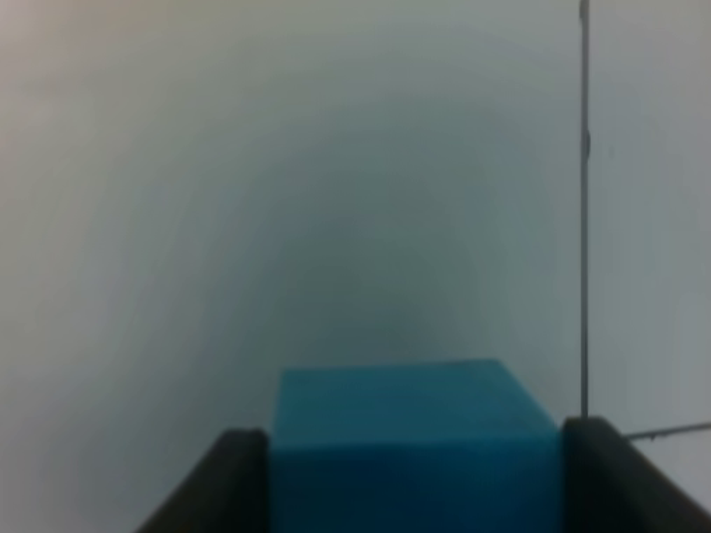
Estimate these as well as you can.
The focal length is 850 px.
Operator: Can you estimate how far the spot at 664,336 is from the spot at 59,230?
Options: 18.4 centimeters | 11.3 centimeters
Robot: 18.4 centimeters
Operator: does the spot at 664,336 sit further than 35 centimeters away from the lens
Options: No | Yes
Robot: No
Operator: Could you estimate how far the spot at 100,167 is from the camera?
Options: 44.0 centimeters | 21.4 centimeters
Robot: 21.4 centimeters
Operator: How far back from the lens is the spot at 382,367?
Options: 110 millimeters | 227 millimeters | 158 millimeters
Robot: 227 millimeters
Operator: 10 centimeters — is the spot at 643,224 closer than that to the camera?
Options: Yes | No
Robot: No
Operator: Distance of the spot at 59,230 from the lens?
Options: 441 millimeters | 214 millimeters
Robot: 214 millimeters
